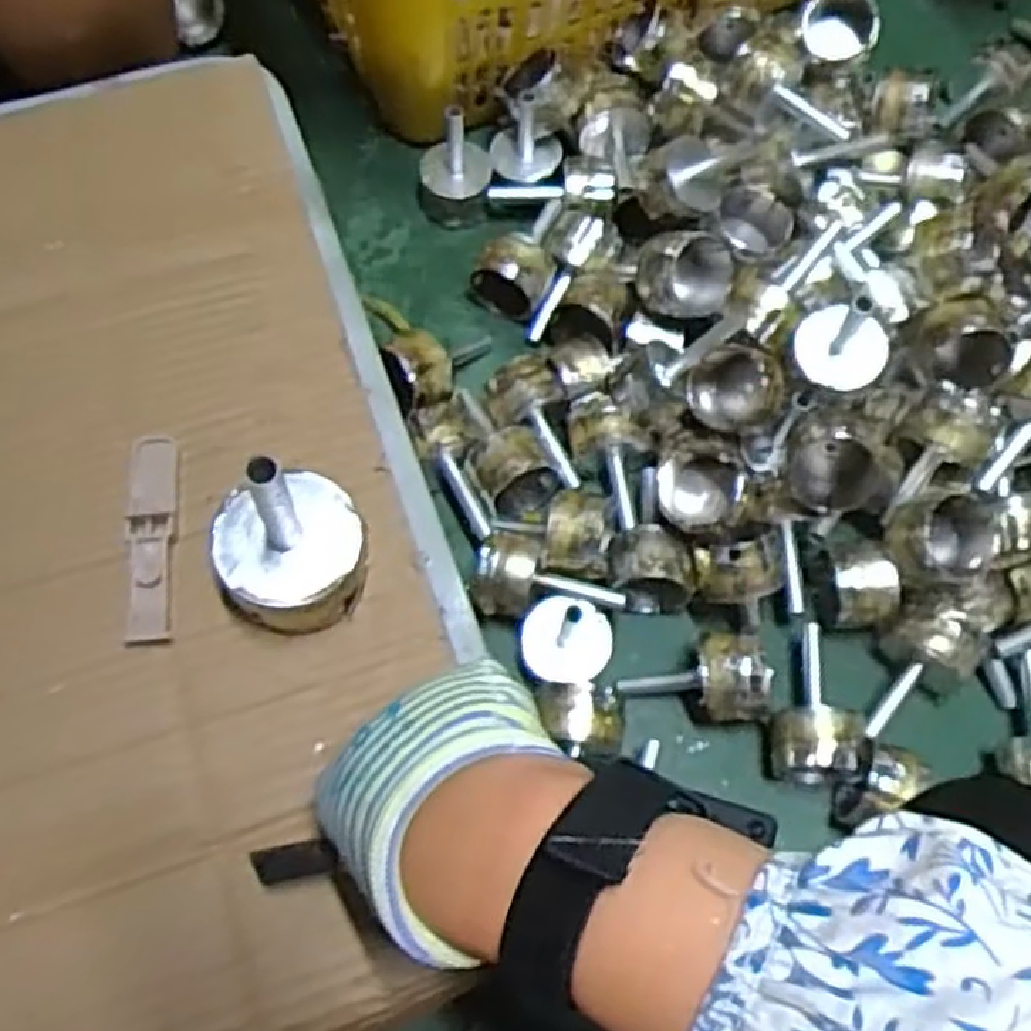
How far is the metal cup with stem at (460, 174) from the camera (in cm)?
89.6
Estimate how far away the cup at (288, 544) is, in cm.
42.6
